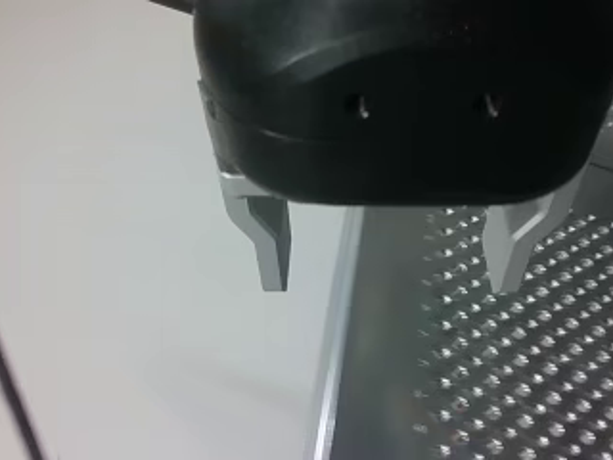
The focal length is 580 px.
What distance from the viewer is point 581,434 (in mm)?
332

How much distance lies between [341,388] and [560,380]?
0.14 metres

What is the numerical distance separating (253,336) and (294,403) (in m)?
0.05

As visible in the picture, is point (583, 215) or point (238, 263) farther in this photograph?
point (583, 215)

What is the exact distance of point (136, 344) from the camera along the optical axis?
318mm

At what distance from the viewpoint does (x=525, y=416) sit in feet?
1.09

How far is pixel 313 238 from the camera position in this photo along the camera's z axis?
0.39 metres

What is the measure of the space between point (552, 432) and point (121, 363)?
0.25m

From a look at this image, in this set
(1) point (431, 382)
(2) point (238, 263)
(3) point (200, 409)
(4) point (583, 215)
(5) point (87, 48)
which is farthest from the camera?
(5) point (87, 48)

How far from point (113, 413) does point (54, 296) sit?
0.262 ft

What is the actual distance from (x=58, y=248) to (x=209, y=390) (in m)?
0.13

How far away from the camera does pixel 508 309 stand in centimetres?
37.7

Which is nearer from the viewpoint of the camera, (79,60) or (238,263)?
(238,263)

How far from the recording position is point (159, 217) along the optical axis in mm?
383

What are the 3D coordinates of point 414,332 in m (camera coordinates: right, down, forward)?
(0.066, 0.063, 0.350)

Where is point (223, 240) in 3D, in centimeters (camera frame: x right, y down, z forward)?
(-5.3, 0.7, 38.0)

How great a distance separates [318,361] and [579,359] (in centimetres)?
17.2

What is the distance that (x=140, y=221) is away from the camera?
0.38 m

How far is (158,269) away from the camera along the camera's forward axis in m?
0.35

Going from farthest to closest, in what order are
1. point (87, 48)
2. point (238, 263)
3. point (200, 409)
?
point (87, 48)
point (238, 263)
point (200, 409)

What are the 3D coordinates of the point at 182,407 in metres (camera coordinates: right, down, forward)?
(-0.063, 0.090, 0.299)

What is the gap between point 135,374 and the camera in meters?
0.31

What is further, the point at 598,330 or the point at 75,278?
the point at 598,330
